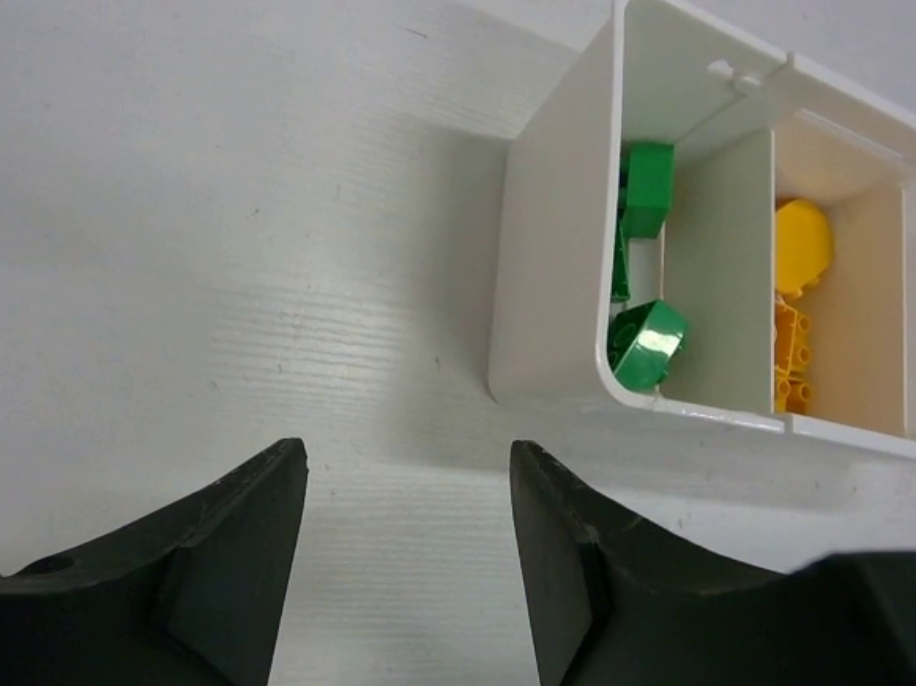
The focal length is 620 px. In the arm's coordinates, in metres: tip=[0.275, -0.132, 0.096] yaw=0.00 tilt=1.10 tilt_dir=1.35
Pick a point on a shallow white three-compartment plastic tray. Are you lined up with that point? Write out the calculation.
Shallow white three-compartment plastic tray: at (763, 126)
Where the gripper would land if it went straight down: (329, 467)
Error right in the picture ≈ 0.165 m
Error up in the picture ≈ 0.142 m
Picture right, in the arm's axes = (cos(yaw), sin(yaw)) = (cos(0.00), sin(0.00)) = (1.000, 0.000)
Picture up, in the arm's axes = (-sin(yaw), cos(yaw)) = (0.000, 1.000)
Move = error right × picture right + error up × picture up = 0.165 × (1.000, 0.000) + 0.142 × (0.000, 1.000) = (0.165, 0.142) m
Goal = tip + move = (0.275, -0.132) + (0.165, 0.142) = (0.440, 0.010) m
Distance to move = √(0.165² + 0.142²) = 0.218 m
Lined up (within 0.02 m)? 0.218 ≥ 0.02, so no
